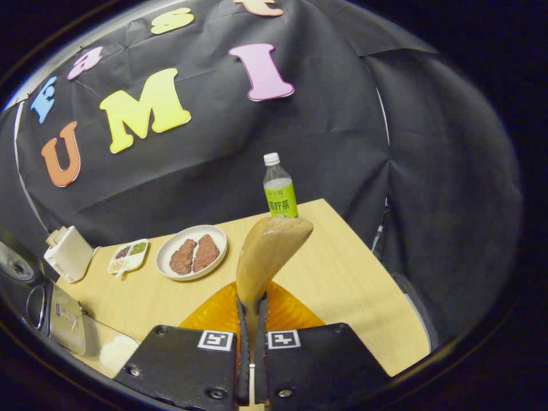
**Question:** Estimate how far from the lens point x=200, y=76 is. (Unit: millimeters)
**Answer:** Roughly 448 mm.

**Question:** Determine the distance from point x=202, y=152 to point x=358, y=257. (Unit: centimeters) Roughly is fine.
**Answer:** Roughly 58 cm.

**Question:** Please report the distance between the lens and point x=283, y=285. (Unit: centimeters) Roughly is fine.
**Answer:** I'd estimate 31 cm.

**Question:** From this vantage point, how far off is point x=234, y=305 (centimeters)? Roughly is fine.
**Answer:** Roughly 10 cm from the viewpoint.

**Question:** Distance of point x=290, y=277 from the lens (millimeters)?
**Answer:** Around 322 mm.

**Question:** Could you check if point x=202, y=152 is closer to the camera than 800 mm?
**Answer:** yes

